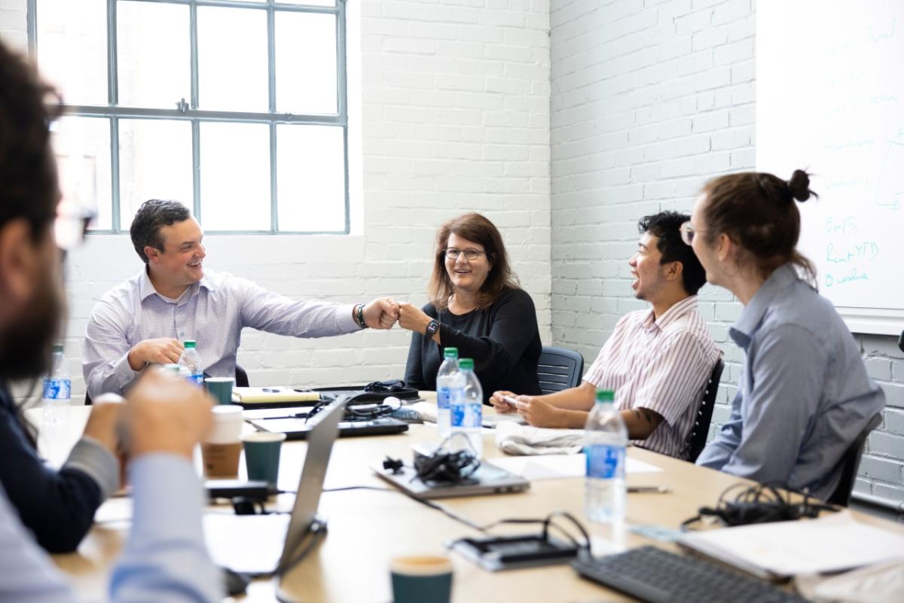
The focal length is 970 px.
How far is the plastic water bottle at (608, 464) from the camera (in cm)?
164.2
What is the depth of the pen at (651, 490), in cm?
180.0
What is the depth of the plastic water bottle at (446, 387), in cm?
254.1
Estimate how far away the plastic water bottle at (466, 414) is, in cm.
229.3
